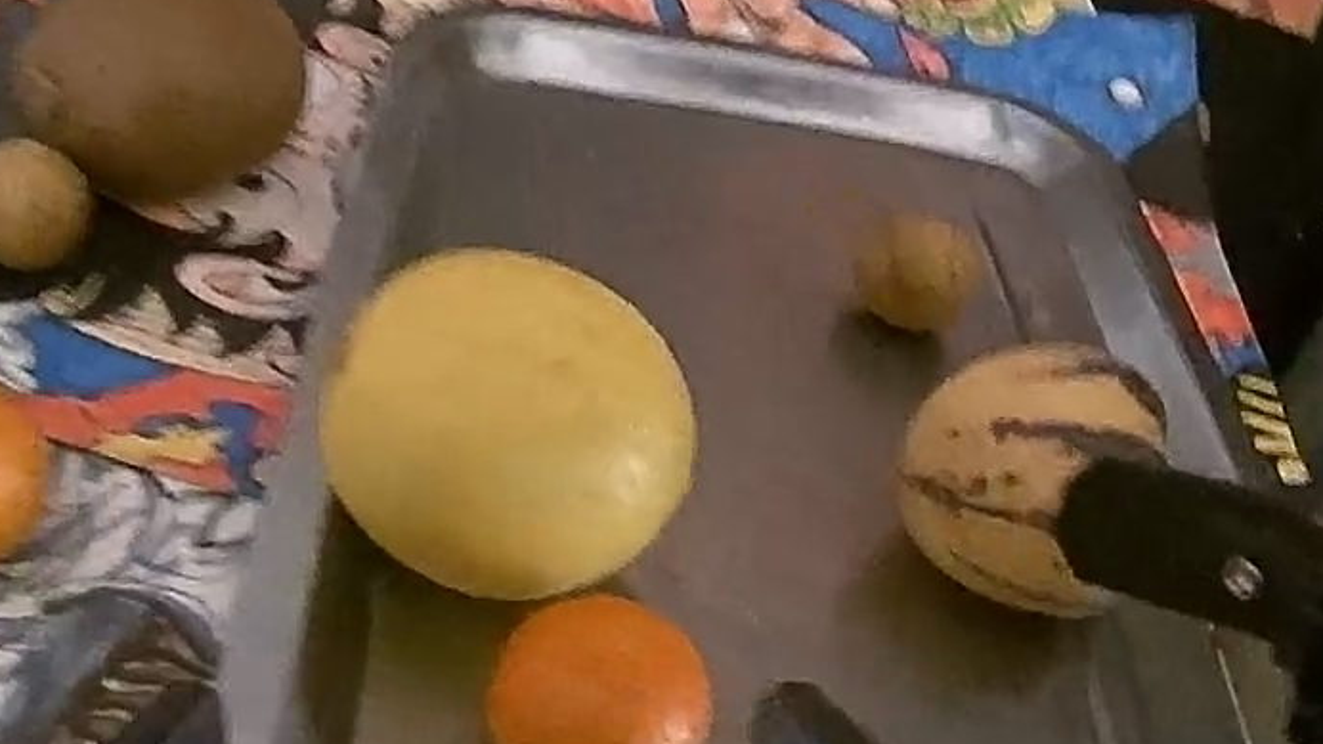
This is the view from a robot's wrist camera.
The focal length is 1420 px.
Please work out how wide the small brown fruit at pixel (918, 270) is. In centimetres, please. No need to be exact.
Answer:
3 cm
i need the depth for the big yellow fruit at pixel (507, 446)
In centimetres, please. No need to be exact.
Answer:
21 cm
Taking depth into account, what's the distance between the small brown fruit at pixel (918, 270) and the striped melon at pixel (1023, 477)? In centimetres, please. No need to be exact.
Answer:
9 cm
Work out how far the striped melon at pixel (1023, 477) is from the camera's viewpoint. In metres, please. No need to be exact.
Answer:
0.23 m
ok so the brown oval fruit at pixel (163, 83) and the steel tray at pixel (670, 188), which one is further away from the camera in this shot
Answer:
the steel tray
